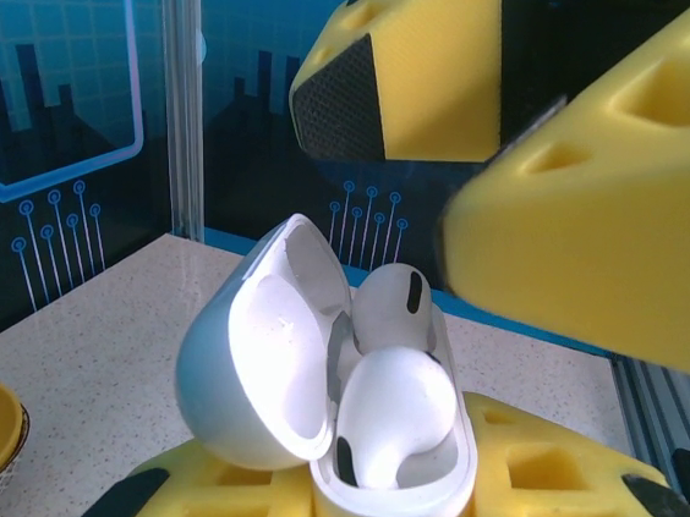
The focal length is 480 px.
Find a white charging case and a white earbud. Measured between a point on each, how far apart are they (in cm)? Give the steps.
White charging case: at (268, 357), depth ≈ 5.6 cm
White earbud: at (399, 402), depth ≈ 5.9 cm
Gap across the image ≈ 1.7 cm
Depth gap = 5.9 - 5.6 = 0.3 cm
Distance = √(gap across the image² + depth gap²) = √(1.7² + 0.3²) = 1.7 cm
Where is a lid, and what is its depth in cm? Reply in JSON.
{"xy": [255, 402], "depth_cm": 4.9}
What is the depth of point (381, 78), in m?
0.104
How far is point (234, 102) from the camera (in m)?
0.719
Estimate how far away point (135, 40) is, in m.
0.622
